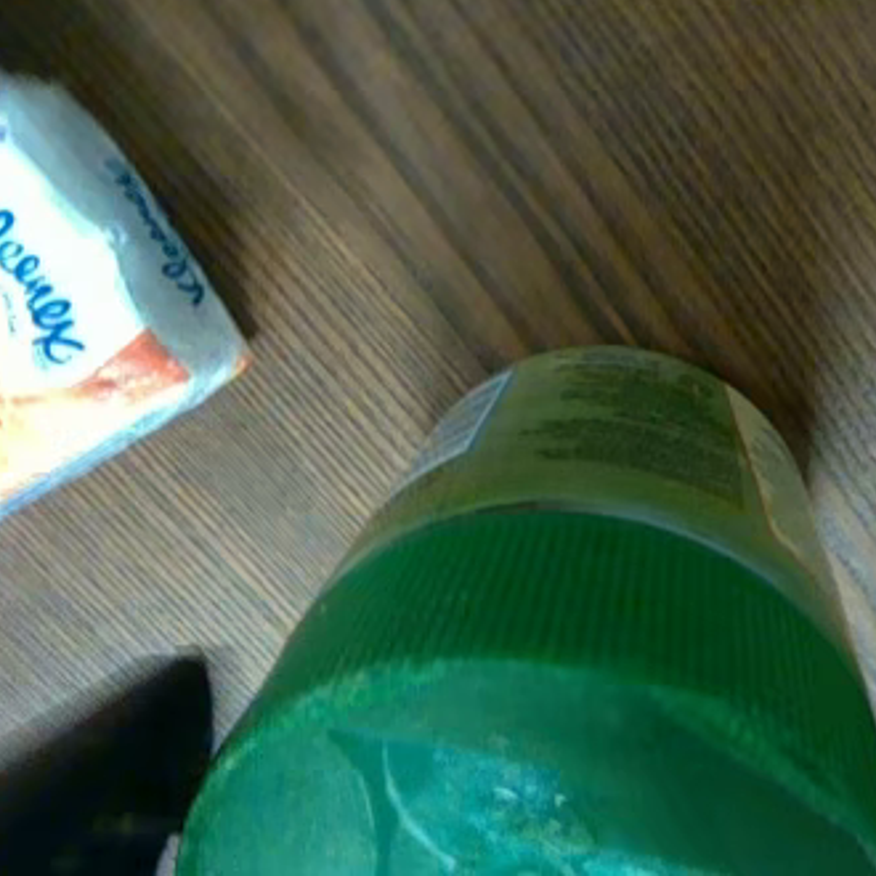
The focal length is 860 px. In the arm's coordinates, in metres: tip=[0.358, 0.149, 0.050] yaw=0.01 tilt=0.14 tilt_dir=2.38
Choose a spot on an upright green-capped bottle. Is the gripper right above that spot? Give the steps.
Upright green-capped bottle: pixel (561, 582)
Going straight down, the gripper lands at: (587, 483)
Offset right in the picture ~ 0.002 m
Offset up in the picture ~ 0.024 m, ignoring height (the point only appears below the landing spot because of the viewpoint)
Picture right, in the arm's axes = (cos(yaw), sin(yaw)) = (cos(0.01), sin(0.01)) = (1.000, 0.010)
Picture up, in the arm's axes = (-sin(yaw), cos(yaw)) = (-0.010, 1.000)
Move = offset right * picture right + offset up * picture up = 0.002 * (1.000, 0.010) + 0.024 * (-0.010, 1.000) = (0.002, 0.024) m
New position = tip + move = (0.358, 0.149) + (0.002, 0.024) = (0.360, 0.173) m
Length of the move = sqrt(0.002**2 + 0.024**2) = 0.024 m
Lined up (within 0.02 m)? 0.024 >= 0.02, so no
